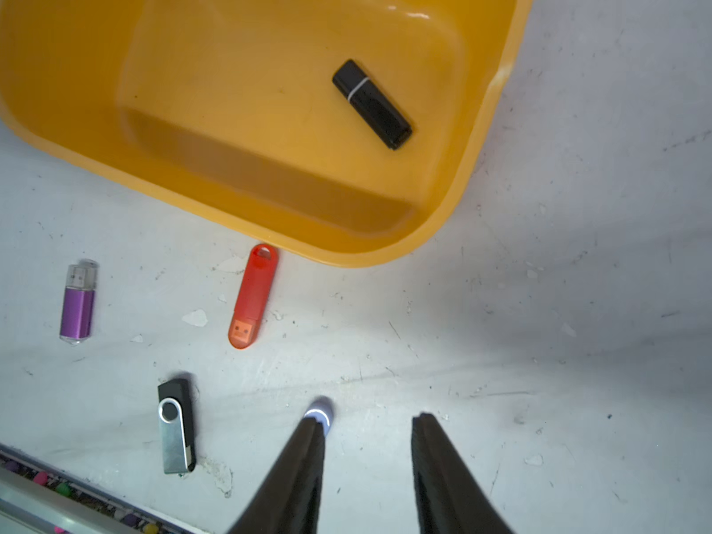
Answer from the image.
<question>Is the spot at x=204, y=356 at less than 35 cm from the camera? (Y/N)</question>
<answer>Y</answer>
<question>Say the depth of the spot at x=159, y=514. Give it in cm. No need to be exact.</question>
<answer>21 cm</answer>
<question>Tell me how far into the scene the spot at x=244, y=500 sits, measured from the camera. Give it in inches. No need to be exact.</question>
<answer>8 in</answer>
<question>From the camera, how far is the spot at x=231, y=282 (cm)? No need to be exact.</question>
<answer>20 cm</answer>
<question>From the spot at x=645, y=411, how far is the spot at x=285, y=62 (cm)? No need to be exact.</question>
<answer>29 cm</answer>
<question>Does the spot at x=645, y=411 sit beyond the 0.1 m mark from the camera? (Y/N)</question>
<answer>Y</answer>
